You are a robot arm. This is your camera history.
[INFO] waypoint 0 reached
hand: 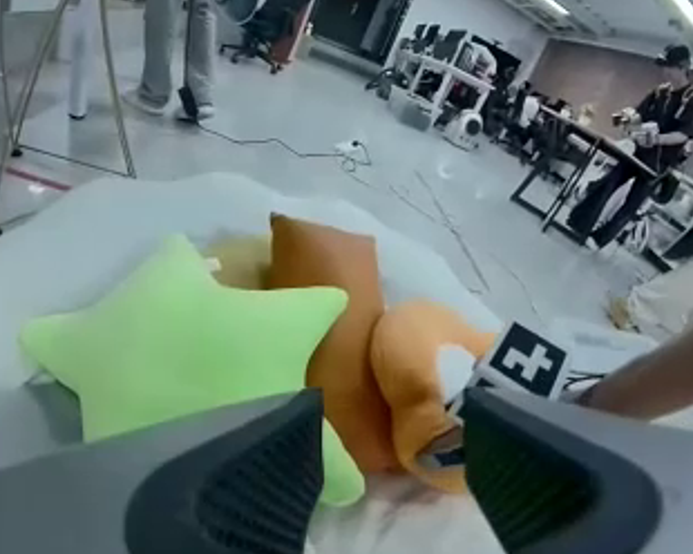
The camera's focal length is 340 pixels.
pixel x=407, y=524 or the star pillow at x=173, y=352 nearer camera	the star pillow at x=173, y=352
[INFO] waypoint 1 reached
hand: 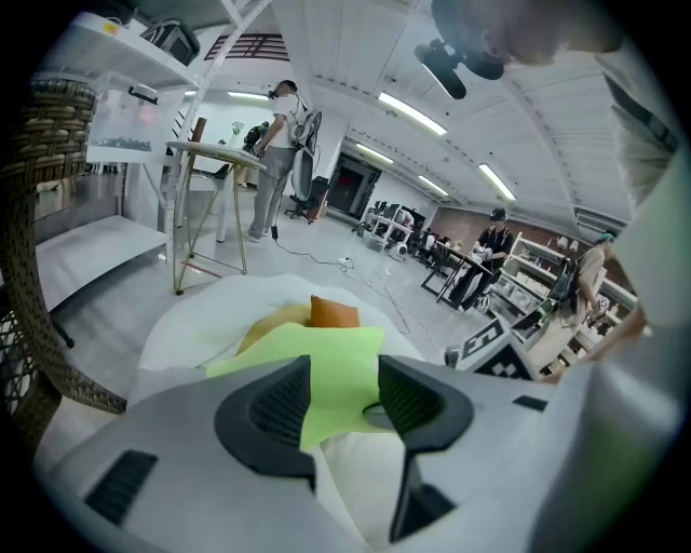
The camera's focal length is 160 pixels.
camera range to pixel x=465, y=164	269.3 cm
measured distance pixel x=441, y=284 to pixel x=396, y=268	141.0 cm
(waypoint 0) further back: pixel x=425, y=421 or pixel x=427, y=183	pixel x=427, y=183
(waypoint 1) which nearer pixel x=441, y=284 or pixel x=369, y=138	pixel x=441, y=284
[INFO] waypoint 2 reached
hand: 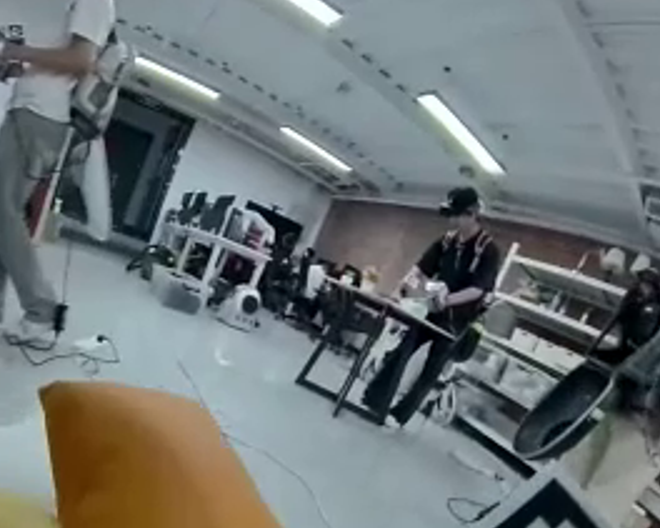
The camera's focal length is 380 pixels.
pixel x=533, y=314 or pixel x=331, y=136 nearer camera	pixel x=533, y=314
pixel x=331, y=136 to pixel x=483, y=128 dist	244.7 cm
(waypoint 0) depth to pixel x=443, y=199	180.5 cm
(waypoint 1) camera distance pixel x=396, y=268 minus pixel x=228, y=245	170.6 cm
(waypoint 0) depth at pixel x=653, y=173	166.3 cm
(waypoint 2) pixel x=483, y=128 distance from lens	410.7 cm
